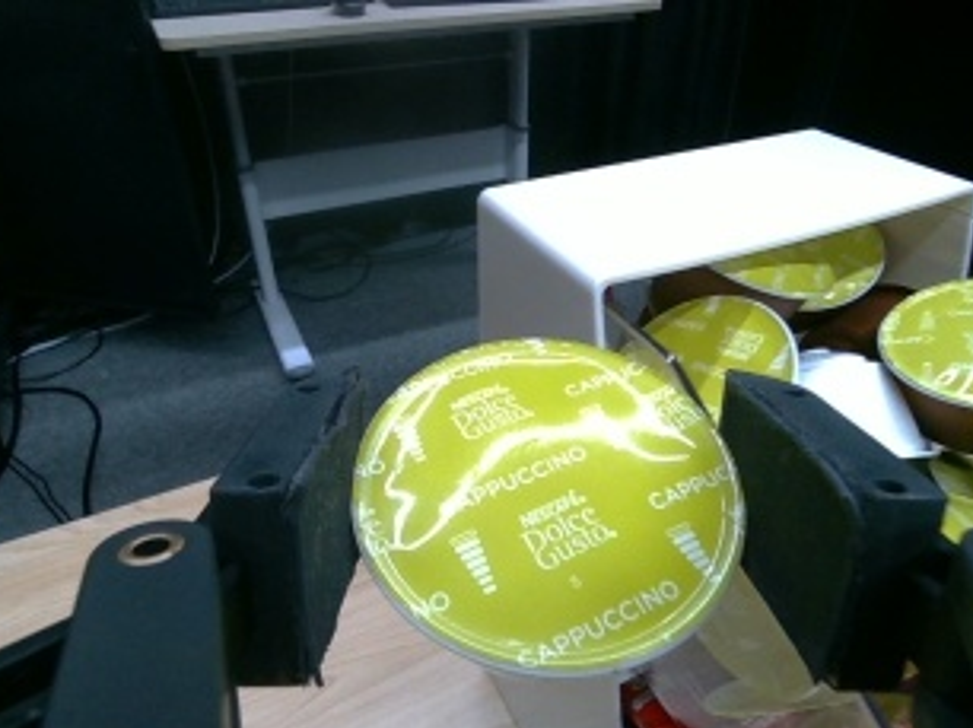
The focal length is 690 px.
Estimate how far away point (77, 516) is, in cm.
126.6
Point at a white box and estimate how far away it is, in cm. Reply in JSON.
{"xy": [593, 230], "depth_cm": 18.1}
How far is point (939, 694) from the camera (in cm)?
6.6
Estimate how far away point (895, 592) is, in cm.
7.1
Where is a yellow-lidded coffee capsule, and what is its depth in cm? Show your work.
Location: (551, 507)
Edges: (354, 508), (742, 508)
Span in pixels = 742 - 354 = 388 px
Physical span ≈ 5.0 cm
Distance from the camera = focal length * physical span / span in pixels = 690 * 5.0 / 388 = 8.9 cm
